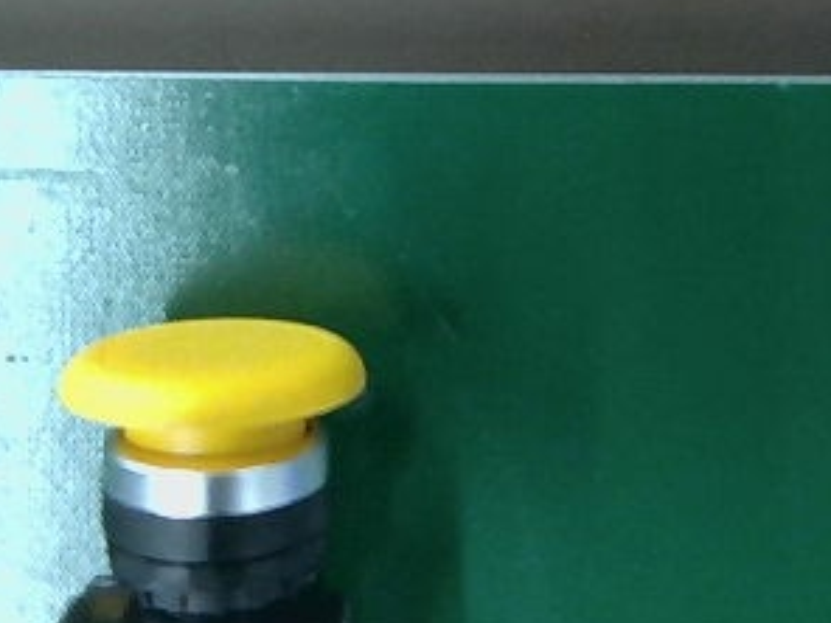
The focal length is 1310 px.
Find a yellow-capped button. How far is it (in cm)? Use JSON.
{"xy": [197, 391], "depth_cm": 16.9}
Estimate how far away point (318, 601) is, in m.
0.182
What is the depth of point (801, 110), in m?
0.183
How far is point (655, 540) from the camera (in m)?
0.187
